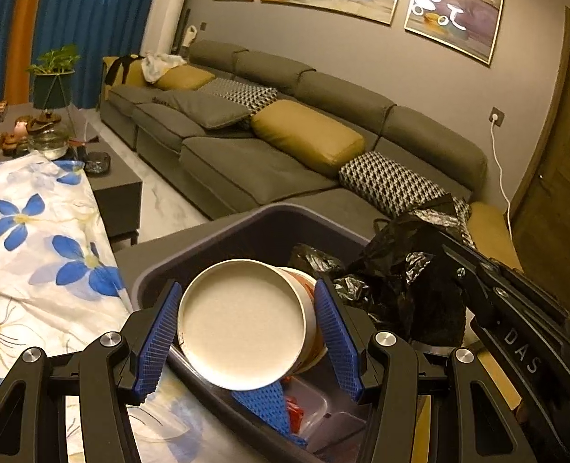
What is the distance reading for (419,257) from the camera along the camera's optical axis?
0.140 metres

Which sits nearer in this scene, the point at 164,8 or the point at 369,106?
the point at 369,106

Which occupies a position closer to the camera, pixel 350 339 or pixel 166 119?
pixel 350 339

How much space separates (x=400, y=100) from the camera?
1.588m

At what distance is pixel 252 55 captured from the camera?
194.5 cm

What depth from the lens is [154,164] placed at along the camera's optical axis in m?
1.612

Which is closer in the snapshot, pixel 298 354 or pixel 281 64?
pixel 298 354

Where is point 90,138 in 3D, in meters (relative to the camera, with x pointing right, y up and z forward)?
(-0.820, 0.392, 0.959)

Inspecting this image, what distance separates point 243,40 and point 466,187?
217.2 cm

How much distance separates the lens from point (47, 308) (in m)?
0.178

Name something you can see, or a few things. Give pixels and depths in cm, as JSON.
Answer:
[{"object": "black bag", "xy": [402, 281], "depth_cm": 14.2}, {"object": "floral cloth", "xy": [18, 244], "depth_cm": 20.7}, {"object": "bin", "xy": [215, 239], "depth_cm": 26.9}]

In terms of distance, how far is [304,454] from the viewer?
0.406 feet

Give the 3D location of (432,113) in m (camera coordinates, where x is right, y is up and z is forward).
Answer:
(0.936, 0.702, 1.493)

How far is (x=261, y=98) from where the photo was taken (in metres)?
1.675

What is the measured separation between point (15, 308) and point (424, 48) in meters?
2.057

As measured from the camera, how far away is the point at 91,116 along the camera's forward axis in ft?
7.187

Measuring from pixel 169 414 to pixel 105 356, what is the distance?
0.145 m

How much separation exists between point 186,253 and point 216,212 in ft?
3.684
